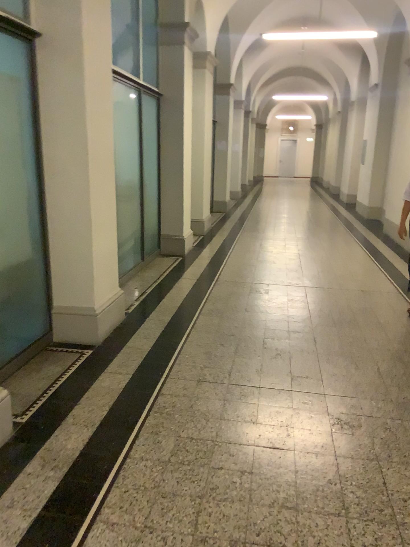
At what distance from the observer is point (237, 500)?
1.95 m

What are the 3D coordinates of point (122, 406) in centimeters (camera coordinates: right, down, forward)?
(-48, 81, 264)

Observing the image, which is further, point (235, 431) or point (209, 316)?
point (209, 316)

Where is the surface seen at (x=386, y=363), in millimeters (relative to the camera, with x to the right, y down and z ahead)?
(1313, 689, 3264)

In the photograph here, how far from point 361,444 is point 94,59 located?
3.01 metres

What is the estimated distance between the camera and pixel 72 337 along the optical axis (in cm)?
349

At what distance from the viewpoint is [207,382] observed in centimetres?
295

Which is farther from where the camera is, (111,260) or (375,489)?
(111,260)

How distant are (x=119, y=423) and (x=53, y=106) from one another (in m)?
2.15

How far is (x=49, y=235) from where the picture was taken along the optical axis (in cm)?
339

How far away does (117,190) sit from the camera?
3.72m

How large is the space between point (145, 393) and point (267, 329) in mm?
1427

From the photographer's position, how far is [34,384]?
2.79 meters

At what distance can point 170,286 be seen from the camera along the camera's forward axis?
492cm

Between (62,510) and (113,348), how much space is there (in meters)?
1.62

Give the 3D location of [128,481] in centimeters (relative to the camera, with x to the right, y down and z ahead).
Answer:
(-34, 96, 204)

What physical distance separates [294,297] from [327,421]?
2282mm

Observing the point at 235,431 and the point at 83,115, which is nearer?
the point at 235,431

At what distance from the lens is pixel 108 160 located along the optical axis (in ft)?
11.5

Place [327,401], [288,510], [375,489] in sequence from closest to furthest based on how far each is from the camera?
[288,510] → [375,489] → [327,401]

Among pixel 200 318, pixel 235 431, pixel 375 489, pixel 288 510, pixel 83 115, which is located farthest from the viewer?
pixel 200 318

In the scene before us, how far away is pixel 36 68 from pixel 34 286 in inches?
59.0

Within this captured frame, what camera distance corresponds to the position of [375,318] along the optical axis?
418 cm
